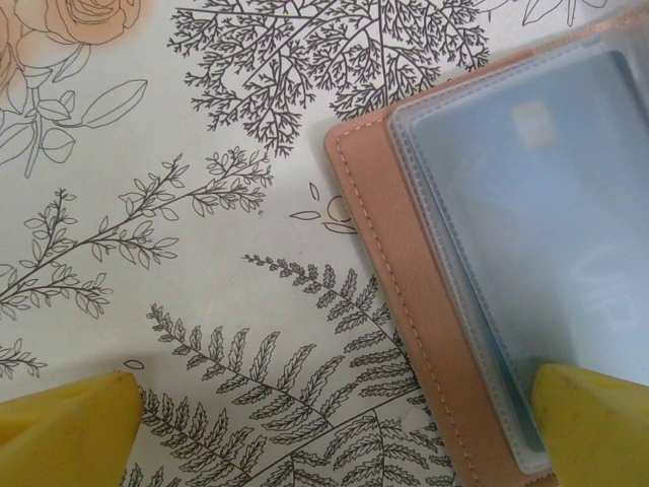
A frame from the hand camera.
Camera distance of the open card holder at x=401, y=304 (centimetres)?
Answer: 10.2 centimetres
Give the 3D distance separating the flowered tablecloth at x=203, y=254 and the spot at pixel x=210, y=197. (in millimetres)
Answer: 15 millimetres
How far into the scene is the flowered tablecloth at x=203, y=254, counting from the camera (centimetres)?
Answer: 10.4 centimetres
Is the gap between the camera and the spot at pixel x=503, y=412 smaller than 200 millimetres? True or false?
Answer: True
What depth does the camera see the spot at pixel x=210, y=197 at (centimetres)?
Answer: 10.5 centimetres
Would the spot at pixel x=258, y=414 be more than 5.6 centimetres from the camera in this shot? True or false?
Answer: True
